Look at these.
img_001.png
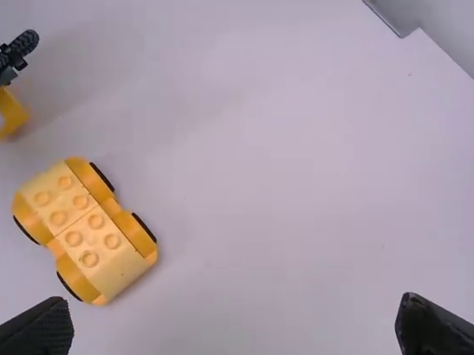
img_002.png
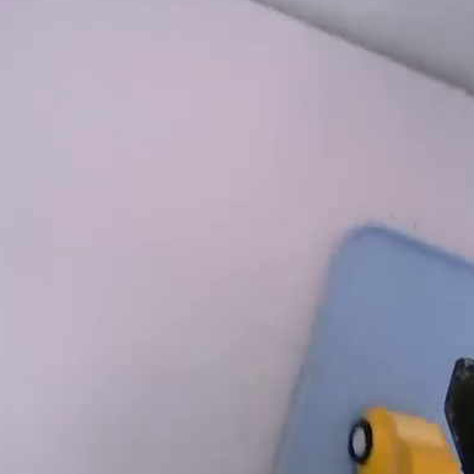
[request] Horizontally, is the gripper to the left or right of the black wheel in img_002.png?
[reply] left
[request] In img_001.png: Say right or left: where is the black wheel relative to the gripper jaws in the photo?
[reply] left
